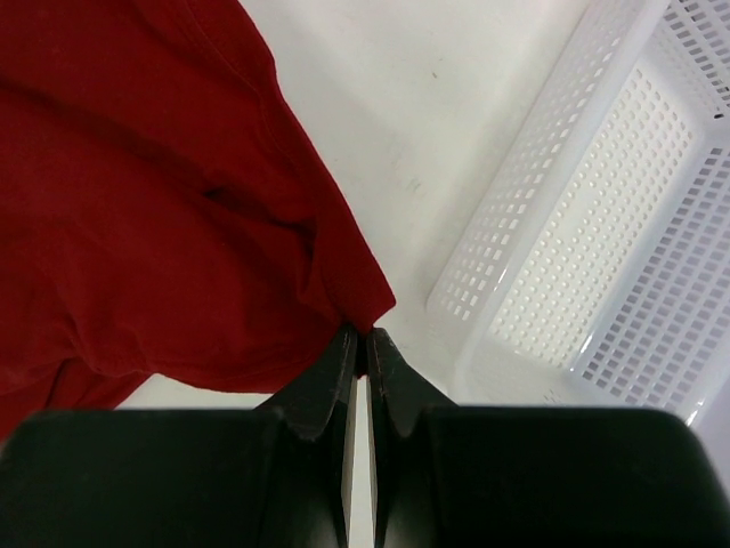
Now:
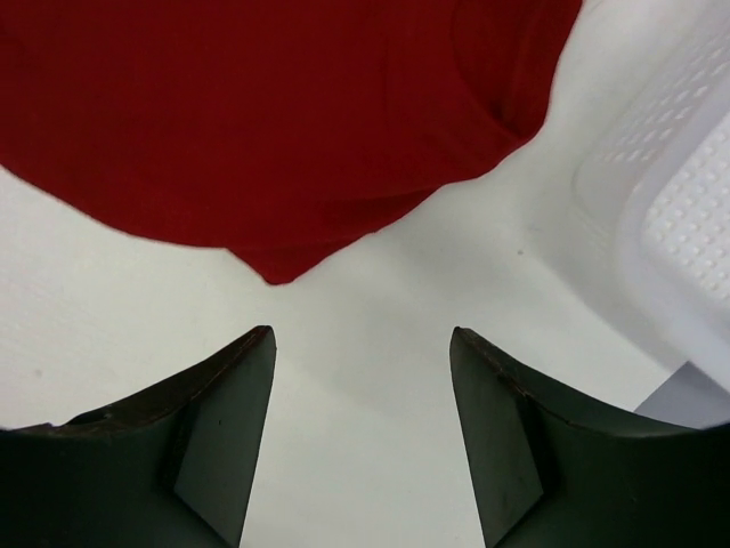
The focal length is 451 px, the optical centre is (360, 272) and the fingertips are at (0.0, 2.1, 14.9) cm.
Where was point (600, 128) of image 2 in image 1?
[436, 267]
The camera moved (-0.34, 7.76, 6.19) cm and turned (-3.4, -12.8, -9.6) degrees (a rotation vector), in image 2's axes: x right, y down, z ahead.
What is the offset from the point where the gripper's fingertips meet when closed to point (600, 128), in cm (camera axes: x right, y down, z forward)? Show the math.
In image 1: (436, 267)
Lens distortion: small
Without the rotation = (436, 267) rotated by (3.4, 12.8, 9.6) degrees = (547, 261)
Disparity in y = 261 - 128 = 133 px
Pixels from centre = 261 - 272 = -11 px
Depth = (focal length · move down - pixels from centre · move ahead) / disparity = (451 · 7.76 - (-11) · 6.19) / 133 = (3499.76 - (-68.09)) / 133 = 3567.85 / 133 = 26.8 cm
Right of the camera = (x - centre x) · depth / focal length = (600 - 360) · 26.8 / 451 = 14.3 cm
Down from the camera = (y - centre y) · depth / focal length = (128 - 272) · 26.8 / 451 = -8.6 cm
Offset = (right, down, depth) - fingertips = (14.3, -8.6, 26.8) - (0.0, 2.1, 14.9) = (14.3, -10.7, 11.9) cm
Between the fingers? no
